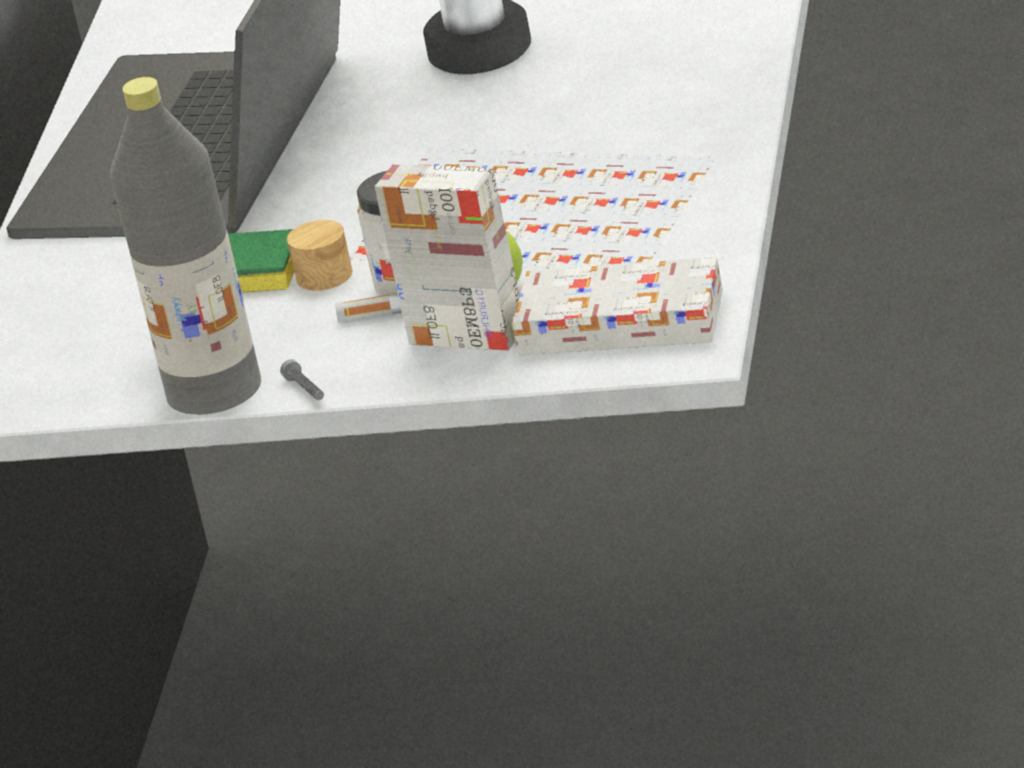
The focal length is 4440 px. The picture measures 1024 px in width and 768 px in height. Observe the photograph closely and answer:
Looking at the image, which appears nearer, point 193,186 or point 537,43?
point 193,186

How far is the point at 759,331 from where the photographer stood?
5391 millimetres

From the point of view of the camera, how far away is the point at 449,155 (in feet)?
14.095

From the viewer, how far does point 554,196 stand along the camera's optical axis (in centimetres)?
419.1

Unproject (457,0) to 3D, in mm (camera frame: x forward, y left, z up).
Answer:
(4412, 54, 381)

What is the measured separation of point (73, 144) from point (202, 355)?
56.4 centimetres

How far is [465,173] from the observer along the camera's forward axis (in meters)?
3.910

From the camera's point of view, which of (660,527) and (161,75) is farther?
(660,527)

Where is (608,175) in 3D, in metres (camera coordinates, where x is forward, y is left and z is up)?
(4.208, -0.091, 0.197)

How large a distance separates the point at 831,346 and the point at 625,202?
1.214 metres

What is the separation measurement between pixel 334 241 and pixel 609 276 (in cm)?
28.2

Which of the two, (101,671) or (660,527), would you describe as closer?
(101,671)

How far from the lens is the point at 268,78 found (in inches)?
166.92

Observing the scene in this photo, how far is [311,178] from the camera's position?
430.6 cm

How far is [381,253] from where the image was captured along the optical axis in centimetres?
404.4

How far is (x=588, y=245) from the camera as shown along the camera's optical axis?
4.101 meters

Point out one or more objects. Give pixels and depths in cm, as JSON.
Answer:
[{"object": "bolt", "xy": [296, 374], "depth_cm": 396.9}]

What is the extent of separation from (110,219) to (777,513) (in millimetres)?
1075
